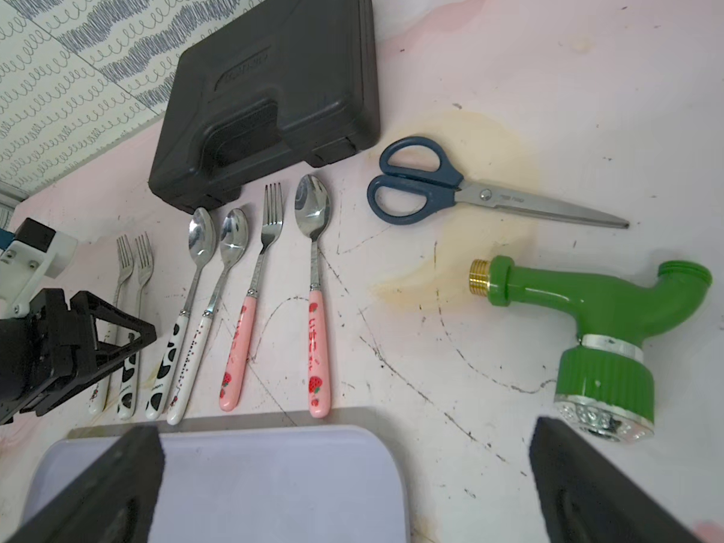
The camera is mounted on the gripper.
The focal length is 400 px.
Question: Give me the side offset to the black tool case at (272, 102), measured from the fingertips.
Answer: left: 6.2 centimetres

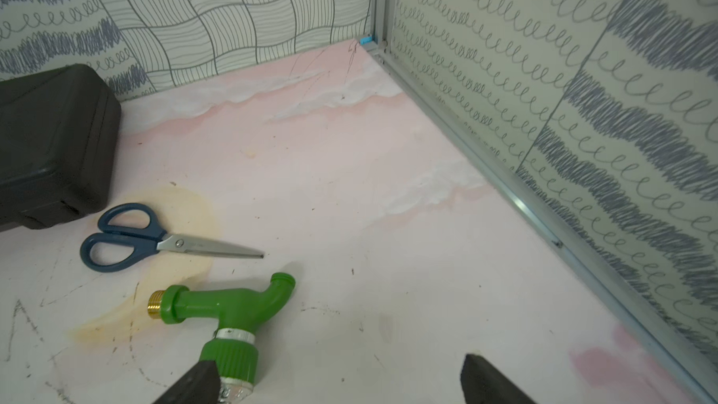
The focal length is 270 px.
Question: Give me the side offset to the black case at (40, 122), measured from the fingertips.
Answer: left: 29.4 centimetres

